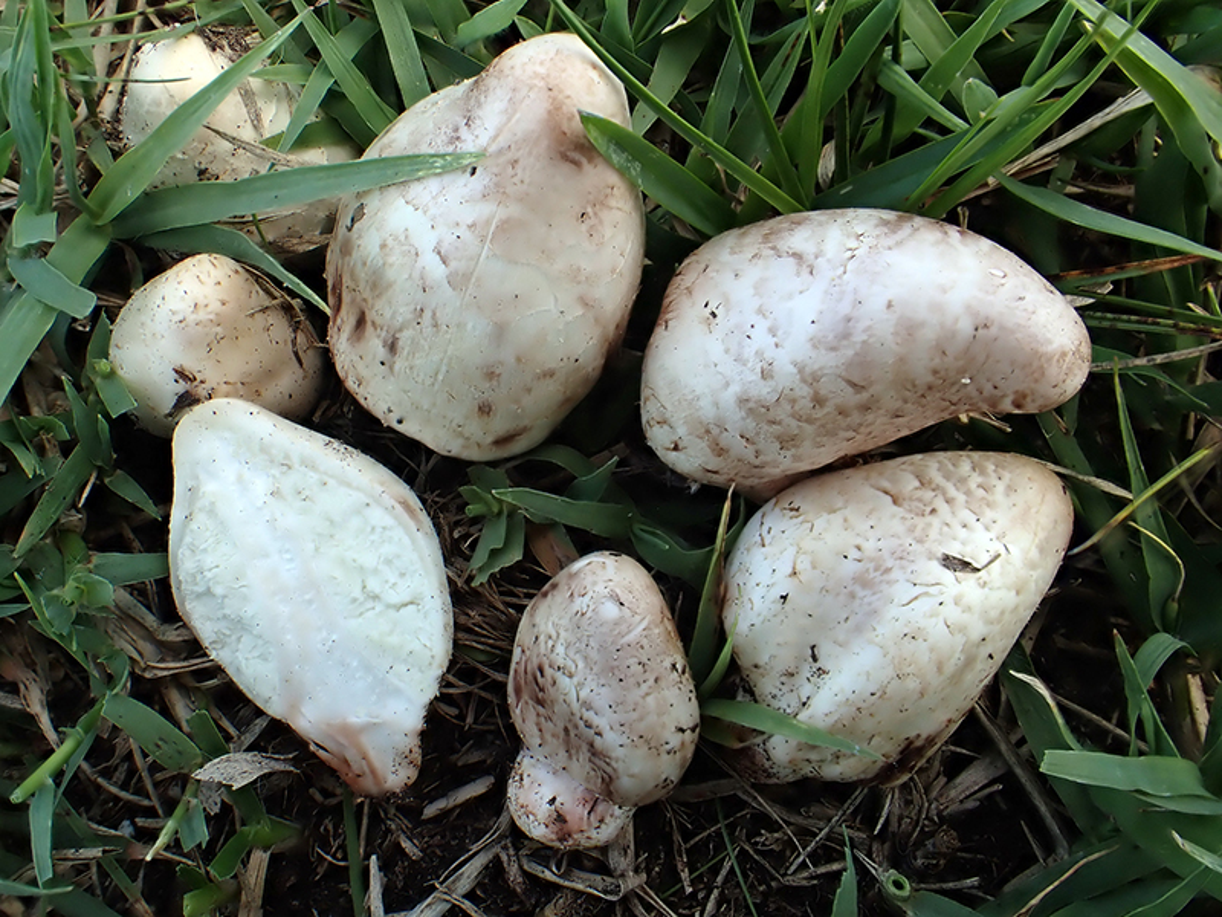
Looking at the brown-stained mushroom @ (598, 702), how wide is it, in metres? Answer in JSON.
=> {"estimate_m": 0.02}
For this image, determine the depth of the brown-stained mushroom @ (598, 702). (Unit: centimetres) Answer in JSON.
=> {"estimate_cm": 14}
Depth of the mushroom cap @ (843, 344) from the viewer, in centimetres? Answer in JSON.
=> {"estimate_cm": 14}
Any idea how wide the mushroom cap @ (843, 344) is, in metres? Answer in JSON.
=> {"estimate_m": 0.03}
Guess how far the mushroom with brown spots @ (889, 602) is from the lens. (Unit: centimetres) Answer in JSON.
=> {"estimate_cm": 14}
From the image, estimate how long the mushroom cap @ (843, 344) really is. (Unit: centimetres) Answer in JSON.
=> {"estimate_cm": 5}
